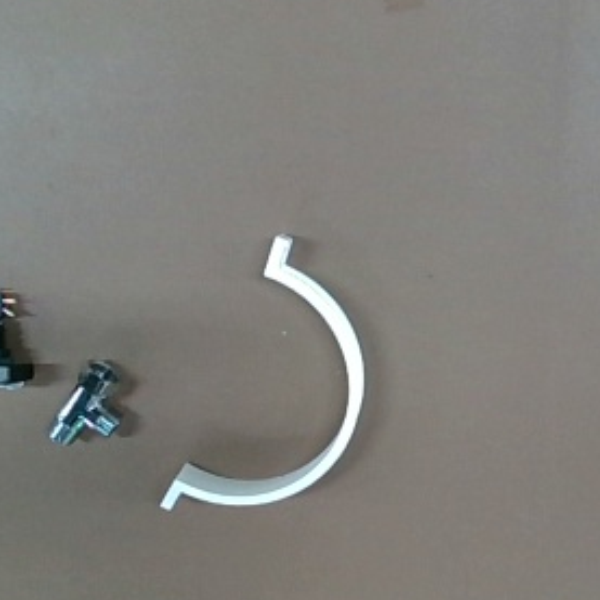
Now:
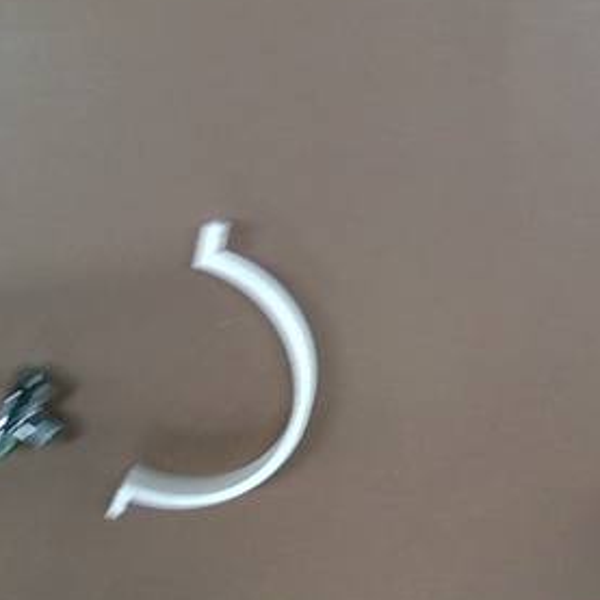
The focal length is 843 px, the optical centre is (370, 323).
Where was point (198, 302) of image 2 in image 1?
[260, 310]
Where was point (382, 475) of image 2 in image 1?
[422, 489]
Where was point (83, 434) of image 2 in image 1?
[142, 430]
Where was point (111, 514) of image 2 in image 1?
[162, 508]
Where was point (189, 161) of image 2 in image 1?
[263, 179]
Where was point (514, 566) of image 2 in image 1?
[545, 589]
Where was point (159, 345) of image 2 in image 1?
[221, 349]
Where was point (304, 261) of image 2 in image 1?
[363, 278]
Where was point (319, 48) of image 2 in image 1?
[391, 82]
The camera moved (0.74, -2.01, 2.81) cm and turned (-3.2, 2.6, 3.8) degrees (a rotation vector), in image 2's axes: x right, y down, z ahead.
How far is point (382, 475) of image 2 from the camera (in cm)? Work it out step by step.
In image 1: (422, 489)
Lens distortion: small
Without the rotation = (422, 489) rotated by (3.2, -2.6, -3.8) degrees = (393, 438)
Shift in y = 438 − 475 = -37 px
Pixels from centre = 438 − 323 = 115 px
Depth = (focal length × move down − pixels from centre × move ahead) ÷ shift = (843 × (-2.01) − 115 × 2.81) ÷ (-37) = (-1694.43 − 323.15) ÷ (-37) = -2017.58 ÷ (-37) = 54.5 cm
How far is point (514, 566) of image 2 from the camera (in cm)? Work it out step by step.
In image 1: (545, 589)
Lens distortion: small
Without the rotation = (545, 589) rotated by (3.2, -2.6, -3.8) degrees = (518, 525)
Shift in y = 525 − 566 = -41 px
Pixels from centre = 525 − 323 = 202 px
Depth = (focal length × move down − pixels from centre × move ahead) ÷ shift = (843 × (-2.01) − 202 × 2.81) ÷ (-41) = (-1694.43 − 567.62) ÷ (-41) = -2262.05 ÷ (-41) = 55.2 cm
